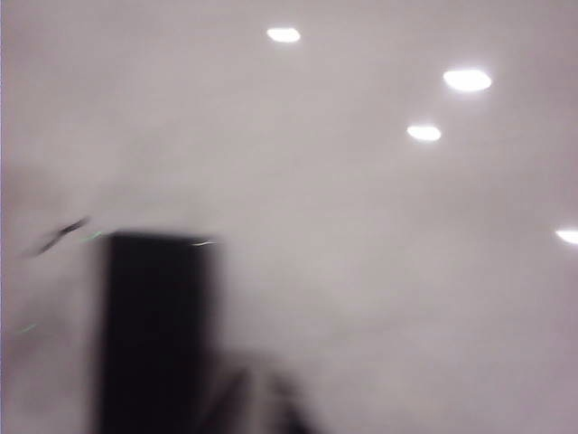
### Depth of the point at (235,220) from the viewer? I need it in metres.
0.220 metres

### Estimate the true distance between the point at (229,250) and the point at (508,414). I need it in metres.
0.155 metres

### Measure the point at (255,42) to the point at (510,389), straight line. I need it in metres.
0.212 metres

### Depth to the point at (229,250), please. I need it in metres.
0.220 metres

